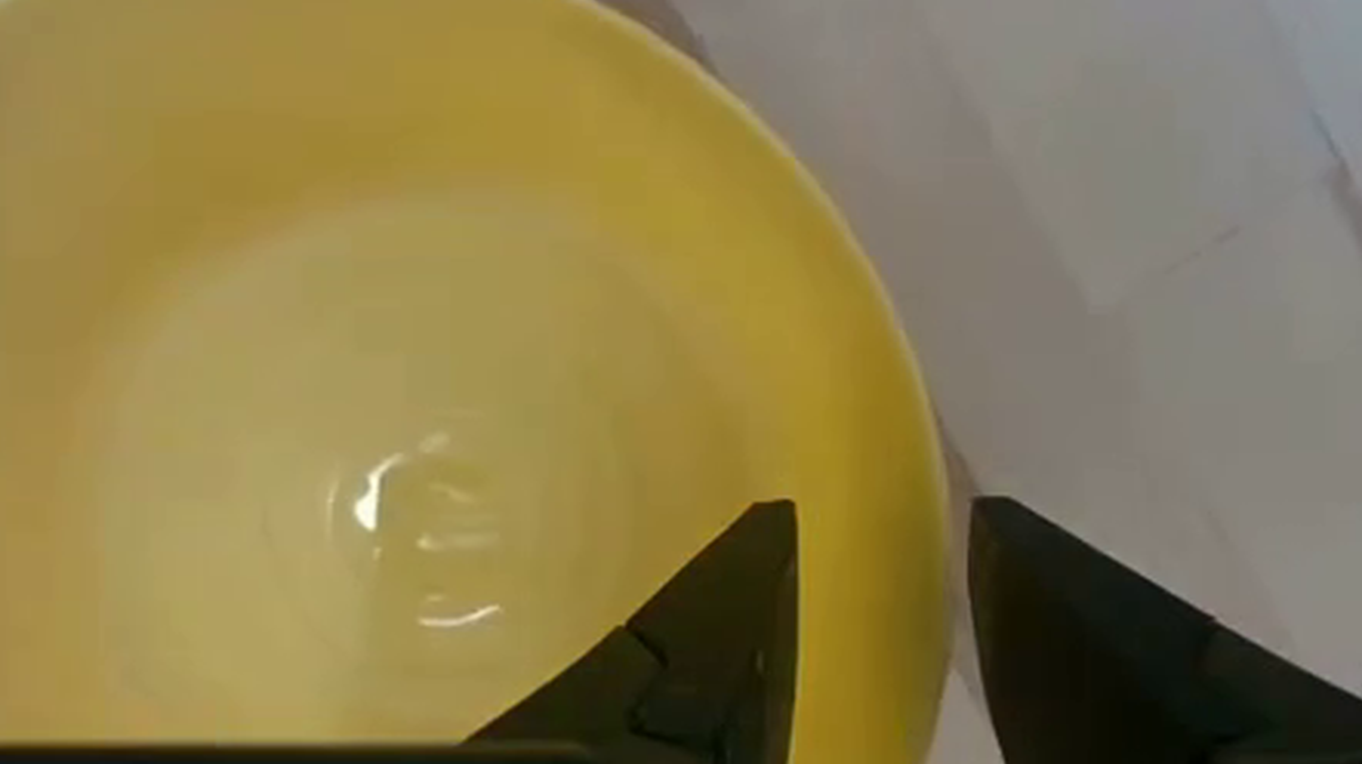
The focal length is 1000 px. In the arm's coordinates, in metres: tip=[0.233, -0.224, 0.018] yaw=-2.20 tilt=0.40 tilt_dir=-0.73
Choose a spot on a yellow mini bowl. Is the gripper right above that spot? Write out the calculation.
Yellow mini bowl: at (346, 303)
Going straight down, the gripper lands at: (894, 551)
Error right in the picture ≈ -0.066 m
Error up in the picture ≈ 0.030 m
Picture right, in the arm's axes = (cos(yaw), sin(yaw)) = (cos(-2.20), sin(-2.20)) = (-0.589, -0.808)
Picture up, in the arm's axes = (-sin(yaw), cos(yaw)) = (0.808, -0.589)
Move = error right × picture right + error up × picture up = -0.066 × (-0.589, -0.808) + 0.030 × (0.808, -0.589) = (0.063, 0.036) m
Target = tip + move = (0.233, -0.224) + (0.063, 0.036) = (0.296, -0.188) m
Distance to move = √(0.063² + 0.036²) = 0.073 m
Lined up (within 0.02 m)? 0.073 ≥ 0.02, so no
